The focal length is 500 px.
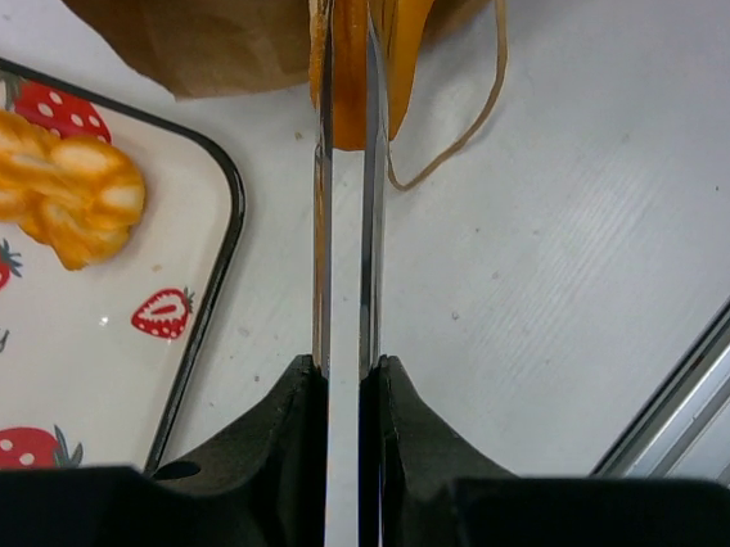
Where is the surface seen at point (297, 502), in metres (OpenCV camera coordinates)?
(-0.011, 0.036, 0.079)

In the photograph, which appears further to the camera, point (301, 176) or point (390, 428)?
point (301, 176)

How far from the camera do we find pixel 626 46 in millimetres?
268

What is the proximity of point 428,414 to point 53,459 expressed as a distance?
1.031 feet

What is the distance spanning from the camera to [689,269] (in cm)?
26.8

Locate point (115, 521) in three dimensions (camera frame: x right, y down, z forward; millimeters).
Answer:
(-16, 16, 31)

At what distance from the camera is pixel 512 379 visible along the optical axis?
282 millimetres

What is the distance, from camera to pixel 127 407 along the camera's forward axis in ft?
1.015

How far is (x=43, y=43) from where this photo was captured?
310mm

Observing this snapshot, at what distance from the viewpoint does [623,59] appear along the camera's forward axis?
0.268m

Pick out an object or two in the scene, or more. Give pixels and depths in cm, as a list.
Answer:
- loop handle [460,134]: 28.1 cm

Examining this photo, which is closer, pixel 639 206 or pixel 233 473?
pixel 233 473

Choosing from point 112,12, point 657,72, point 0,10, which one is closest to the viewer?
point 112,12

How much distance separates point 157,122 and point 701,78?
30.1 cm

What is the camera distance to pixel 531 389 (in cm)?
28.1

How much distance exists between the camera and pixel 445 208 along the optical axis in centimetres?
28.4

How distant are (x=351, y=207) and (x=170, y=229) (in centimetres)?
11.1

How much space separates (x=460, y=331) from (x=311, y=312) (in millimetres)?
87
